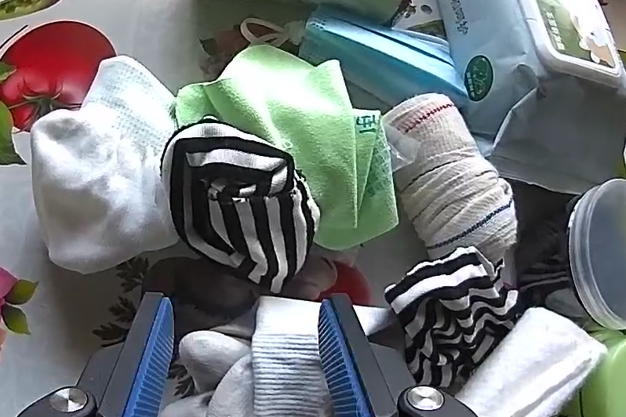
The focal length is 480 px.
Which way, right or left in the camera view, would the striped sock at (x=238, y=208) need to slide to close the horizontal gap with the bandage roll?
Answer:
Right.
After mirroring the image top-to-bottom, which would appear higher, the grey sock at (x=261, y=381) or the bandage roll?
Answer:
The grey sock.
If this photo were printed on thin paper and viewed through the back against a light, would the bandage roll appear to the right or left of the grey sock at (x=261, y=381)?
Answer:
Left.
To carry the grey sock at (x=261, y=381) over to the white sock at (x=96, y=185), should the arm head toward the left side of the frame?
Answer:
Yes.
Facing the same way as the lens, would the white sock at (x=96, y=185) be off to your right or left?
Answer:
Left.
